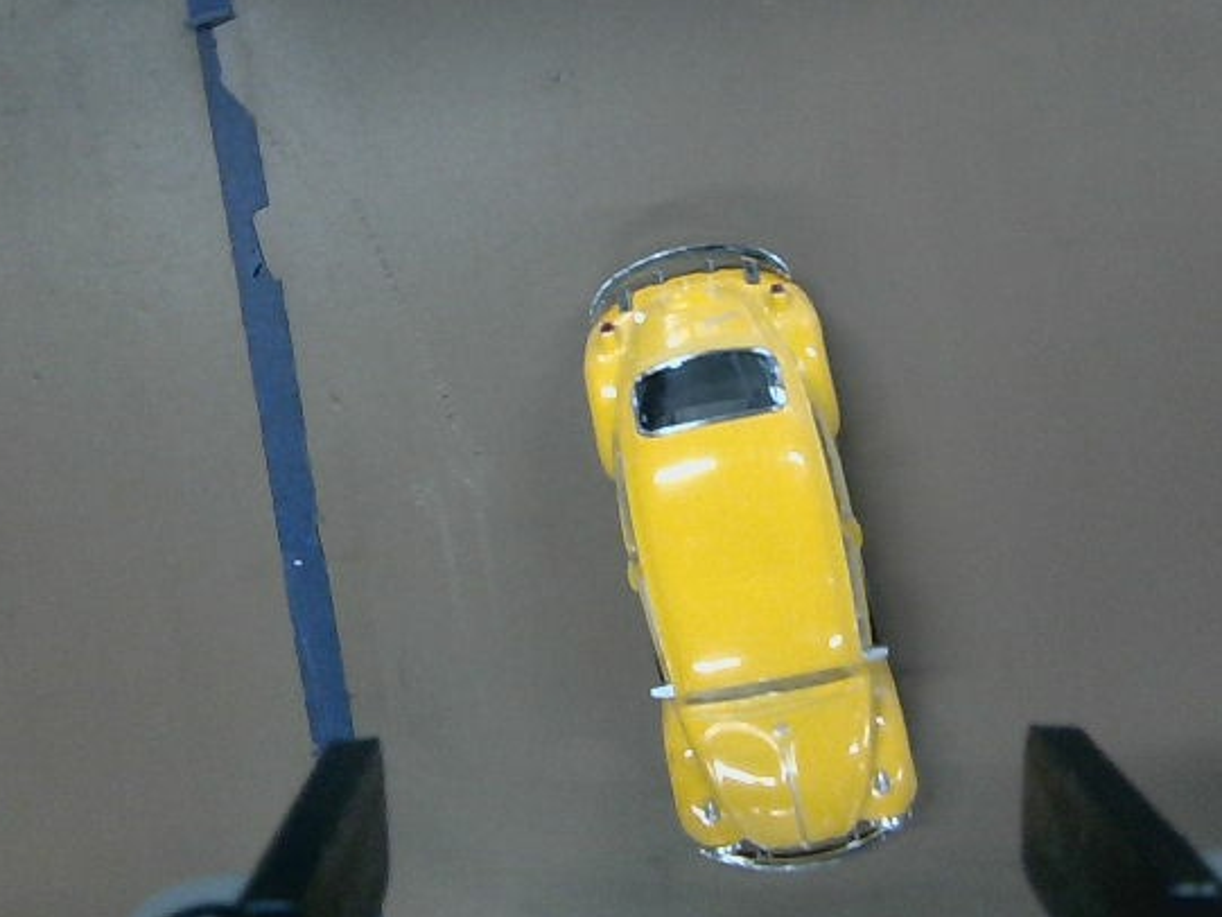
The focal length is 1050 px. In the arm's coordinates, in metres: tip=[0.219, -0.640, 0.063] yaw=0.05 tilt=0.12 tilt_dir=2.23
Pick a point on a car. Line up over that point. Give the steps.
Car: pixel (708, 367)
Where the gripper would land: (697, 702)
Gap right in the picture ≈ 0.003 m
Gap up in the picture ≈ 0.060 m
Picture right, in the arm's axes = (cos(yaw), sin(yaw)) = (cos(0.05), sin(0.05)) = (0.999, 0.050)
Picture up, in the arm's axes = (-sin(yaw), cos(yaw)) = (-0.050, 0.999)
Move = gap right * picture right + gap up * picture up = 0.003 * (0.999, 0.050) + 0.060 * (-0.050, 0.999) = (0.000, 0.060) m
Target = tip + move = (0.219, -0.640) + (0.000, 0.060) = (0.219, -0.580) m
Distance to move = sqrt(0.000^2 + 0.060^2) = 0.060 m
Lined up already (within 0.02 m)? 0.060 >= 0.02, so no
